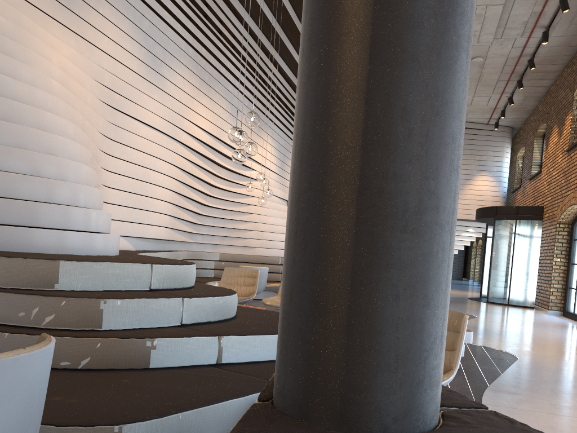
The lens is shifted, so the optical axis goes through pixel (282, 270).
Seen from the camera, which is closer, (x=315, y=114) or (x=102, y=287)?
(x=315, y=114)

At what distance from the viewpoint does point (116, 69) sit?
18.5 feet

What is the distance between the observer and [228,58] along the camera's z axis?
871 centimetres

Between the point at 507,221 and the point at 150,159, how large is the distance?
10875 mm

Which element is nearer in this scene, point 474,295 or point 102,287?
point 102,287

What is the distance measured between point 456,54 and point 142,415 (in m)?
1.63

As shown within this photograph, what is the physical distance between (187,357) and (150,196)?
4.29 m

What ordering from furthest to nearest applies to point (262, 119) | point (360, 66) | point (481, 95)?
point (481, 95) > point (262, 119) > point (360, 66)

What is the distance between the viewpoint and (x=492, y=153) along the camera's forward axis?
707 inches

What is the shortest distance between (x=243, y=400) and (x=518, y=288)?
13.1 meters

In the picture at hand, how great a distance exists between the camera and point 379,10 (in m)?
0.93

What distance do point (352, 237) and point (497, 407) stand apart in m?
3.31

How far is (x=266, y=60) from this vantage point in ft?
35.1

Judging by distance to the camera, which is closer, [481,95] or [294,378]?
[294,378]

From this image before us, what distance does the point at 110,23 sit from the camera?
5473mm

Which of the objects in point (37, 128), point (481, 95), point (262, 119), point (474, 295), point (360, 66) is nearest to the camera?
point (360, 66)

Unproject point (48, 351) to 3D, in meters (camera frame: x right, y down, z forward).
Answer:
(-0.62, 0.22, 1.32)

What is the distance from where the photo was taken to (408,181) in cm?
95

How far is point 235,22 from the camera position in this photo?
8.95m

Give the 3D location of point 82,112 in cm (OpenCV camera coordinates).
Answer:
(-194, -153, 481)

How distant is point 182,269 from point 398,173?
102 inches

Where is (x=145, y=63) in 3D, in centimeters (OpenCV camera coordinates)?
(-172, -258, 620)

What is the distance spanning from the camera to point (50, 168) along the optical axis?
11.9 feet
